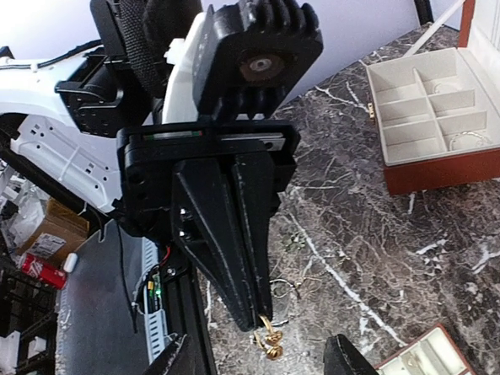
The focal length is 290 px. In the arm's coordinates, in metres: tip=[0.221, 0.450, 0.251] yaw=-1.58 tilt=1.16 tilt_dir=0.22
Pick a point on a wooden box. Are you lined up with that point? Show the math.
Wooden box: at (445, 128)
Going straight down, the gripper lands at: (364, 371)
Gap right in the picture ≈ 0.185 m
Gap up in the picture ≈ 0.276 m
Picture right, in the arm's axes = (cos(yaw), sin(yaw)) = (cos(-1.58), sin(-1.58)) = (-0.009, -1.000)
Picture up, in the arm's axes = (-sin(yaw), cos(yaw)) = (1.000, -0.009)
Move = gap right × picture right + gap up × picture up = 0.185 × (-0.009, -1.000) + 0.276 × (1.000, -0.009) = (0.274, -0.187) m
Goal = tip + move = (0.221, 0.450) + (0.274, -0.187) = (0.495, 0.263) m
Length of the move = √(0.274² + (-0.187)²) = 0.332 m
Lined up (within 0.02 m)? 0.332 ≥ 0.02, so no
